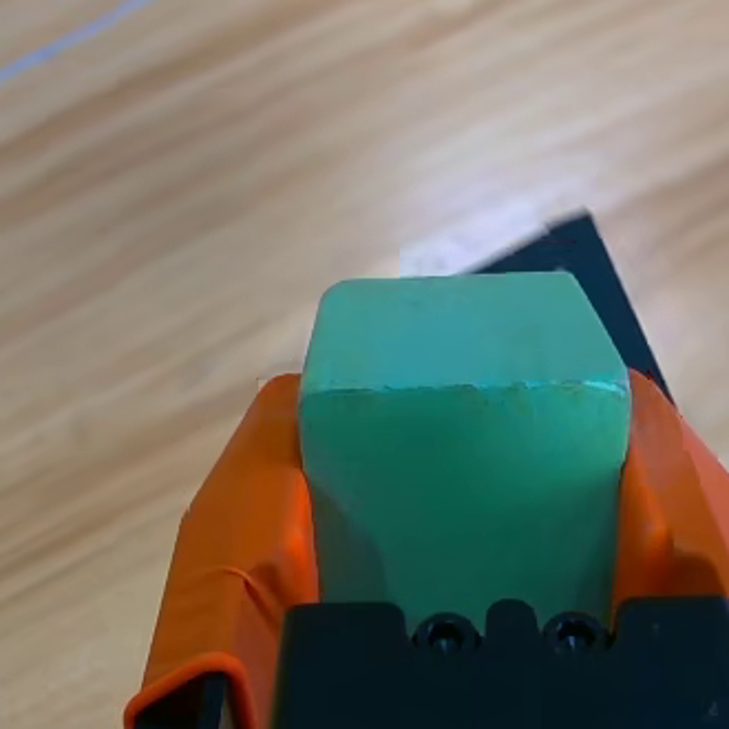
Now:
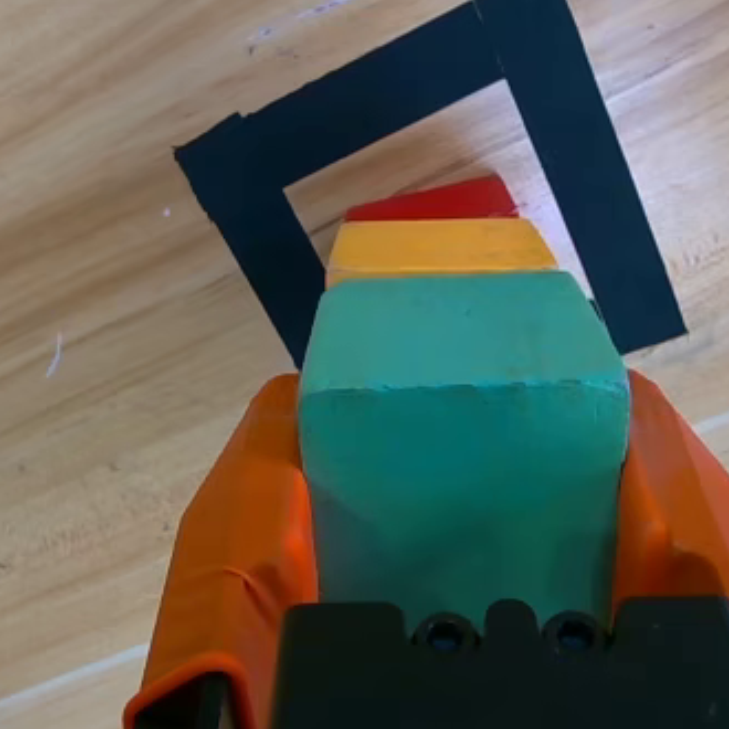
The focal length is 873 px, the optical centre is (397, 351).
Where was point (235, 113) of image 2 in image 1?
hidden
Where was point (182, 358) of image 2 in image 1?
hidden
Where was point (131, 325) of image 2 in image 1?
hidden
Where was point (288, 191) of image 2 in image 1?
hidden
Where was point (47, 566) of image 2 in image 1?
hidden
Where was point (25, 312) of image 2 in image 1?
hidden
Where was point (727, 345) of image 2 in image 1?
[705, 422]
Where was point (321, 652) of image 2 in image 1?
on the gripper
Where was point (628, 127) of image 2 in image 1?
[636, 296]
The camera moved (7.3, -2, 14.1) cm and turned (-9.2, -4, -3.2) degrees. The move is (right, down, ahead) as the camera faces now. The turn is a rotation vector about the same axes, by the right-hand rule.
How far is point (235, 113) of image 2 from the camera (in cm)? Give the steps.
In image 1: hidden, so can't triangulate
Depth by eye ~ 21.6 cm
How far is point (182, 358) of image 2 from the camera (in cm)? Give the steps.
In image 1: hidden, so can't triangulate
Depth by eye ~ 24.1 cm
